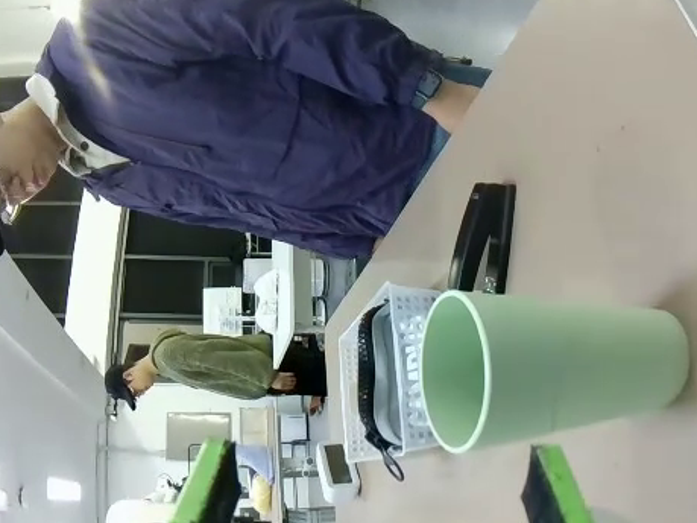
**Set the gripper width for the black stapler at column 488, row 219: how wide is it?**
0.052 m.

**Can you tell me whether the black stapler at column 488, row 219 or the cup at column 518, row 368 is closer to the camera?**
The cup.

**Judging from the image, how far is the black stapler at column 488, row 219 from the cup at column 518, row 368?**
0.287 m.

